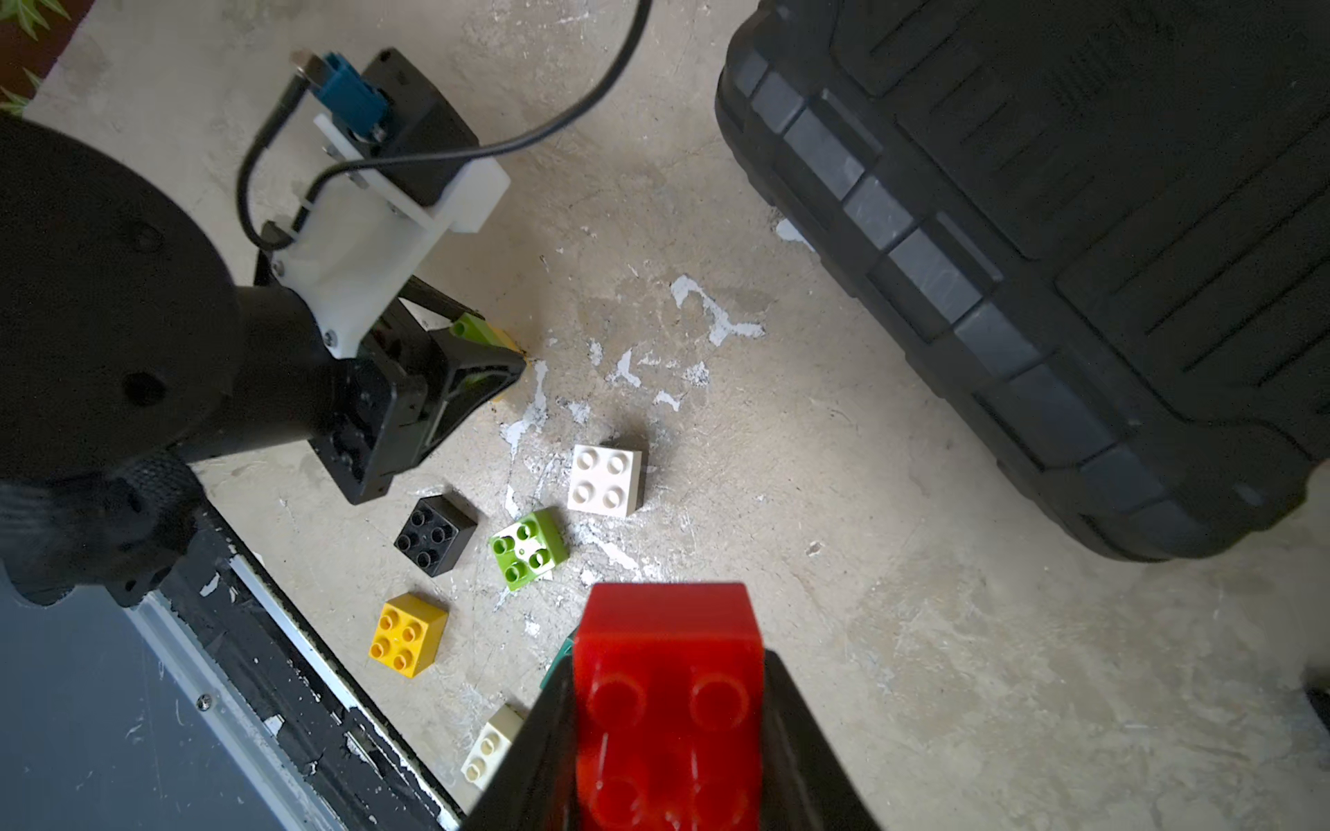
Teleop here, how wide is the yellow brick at pixel 409,633 so I can set the jaws?
35 millimetres, roughly.
The yellow brick at pixel 409,633 to the long red studded plastic brick at pixel 667,647, how far?
approx 261 millimetres
